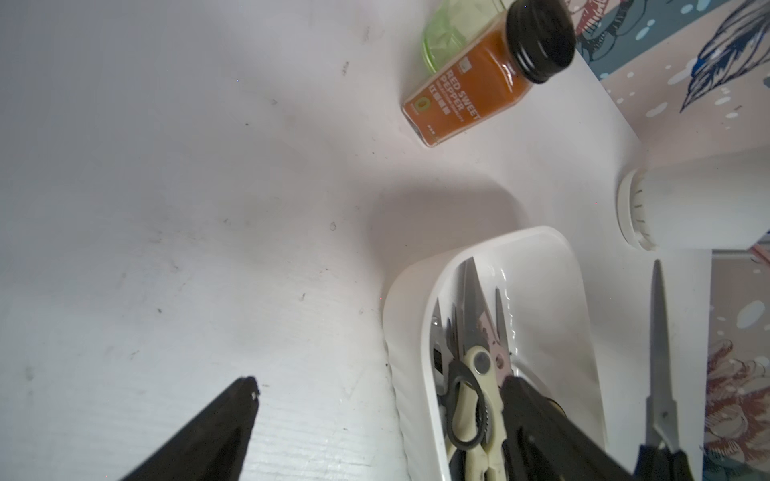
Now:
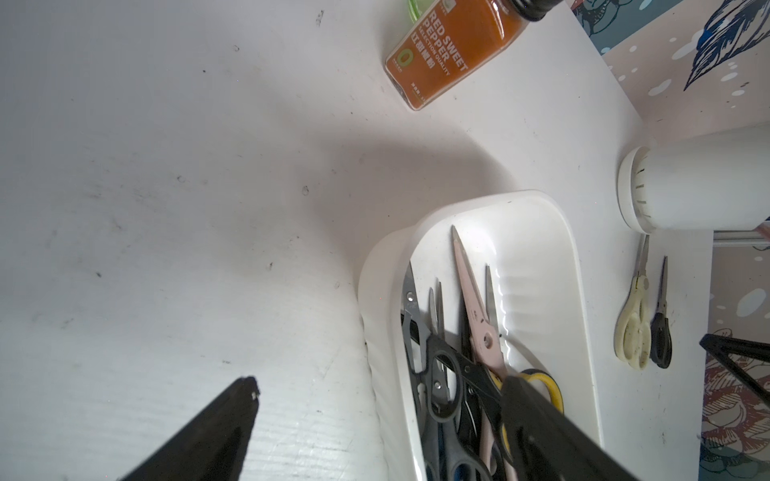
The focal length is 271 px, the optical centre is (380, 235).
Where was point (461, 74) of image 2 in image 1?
[474, 121]
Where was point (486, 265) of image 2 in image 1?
[496, 288]
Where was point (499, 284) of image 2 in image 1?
[509, 305]
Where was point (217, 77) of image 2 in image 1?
[257, 129]
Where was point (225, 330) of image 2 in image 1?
[265, 356]
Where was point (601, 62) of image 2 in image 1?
[599, 88]
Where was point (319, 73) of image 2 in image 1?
[344, 119]
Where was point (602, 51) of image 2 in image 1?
[600, 76]
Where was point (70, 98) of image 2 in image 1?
[138, 156]
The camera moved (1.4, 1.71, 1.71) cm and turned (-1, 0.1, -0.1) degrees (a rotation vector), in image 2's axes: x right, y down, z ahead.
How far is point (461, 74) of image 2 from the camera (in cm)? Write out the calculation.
In image 1: (474, 121)
Lens distortion: small, but non-square pixels can throw off triangulation
Depth by eye ~ 16.6 cm
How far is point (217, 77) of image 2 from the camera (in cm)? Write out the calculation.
In image 1: (257, 129)
Lens distortion: small, but non-square pixels can throw off triangulation
Depth by eye ~ 14.9 cm
